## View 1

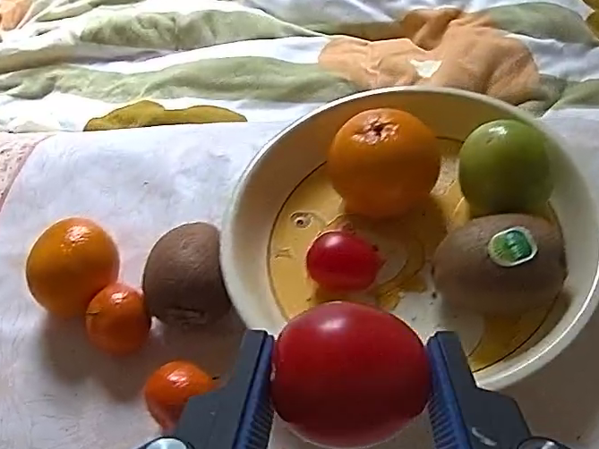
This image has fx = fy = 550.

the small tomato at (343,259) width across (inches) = 1.4
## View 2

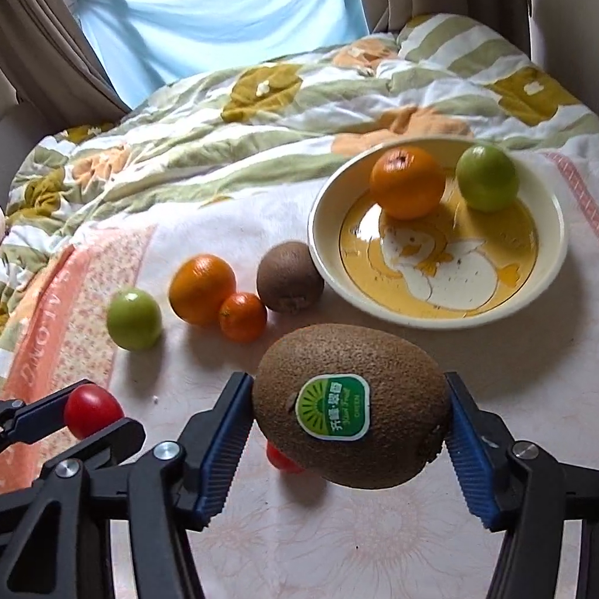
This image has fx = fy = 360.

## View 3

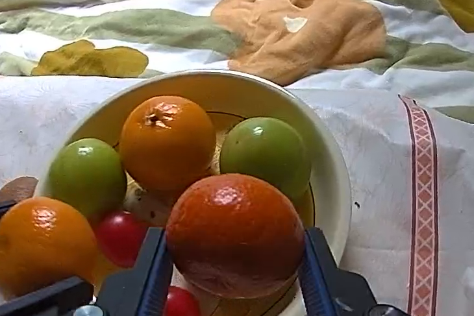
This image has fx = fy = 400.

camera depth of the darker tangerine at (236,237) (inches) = 3.8
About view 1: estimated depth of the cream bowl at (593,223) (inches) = 10.3
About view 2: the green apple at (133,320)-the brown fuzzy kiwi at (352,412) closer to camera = brown fuzzy kiwi
